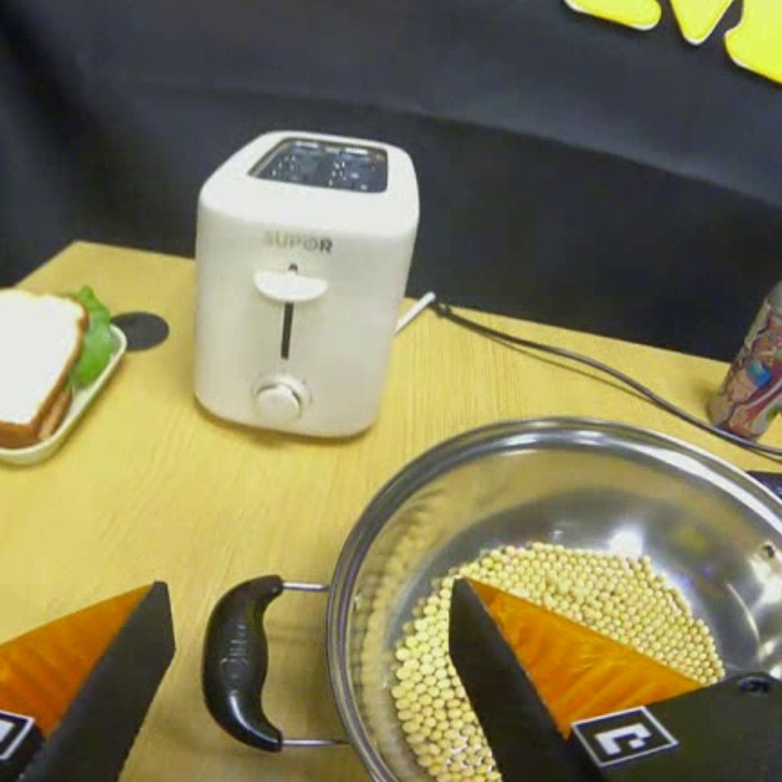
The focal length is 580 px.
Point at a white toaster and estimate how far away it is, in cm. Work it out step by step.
Position in the image: (307, 200)
Edges: (196, 271), (404, 295)
Size in pixels = sqrt((404 - 196)^2 + (295 - 271)^2) = 209 px
Real size ≈ 10.7 cm
Depth = focal length * real size / size in pixels = 580 * 10.7 / 209 = 29.7 cm
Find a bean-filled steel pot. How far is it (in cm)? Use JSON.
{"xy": [595, 485], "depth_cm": 27.1}
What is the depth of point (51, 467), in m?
0.289
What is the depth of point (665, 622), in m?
0.232
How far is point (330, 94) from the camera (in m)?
0.507
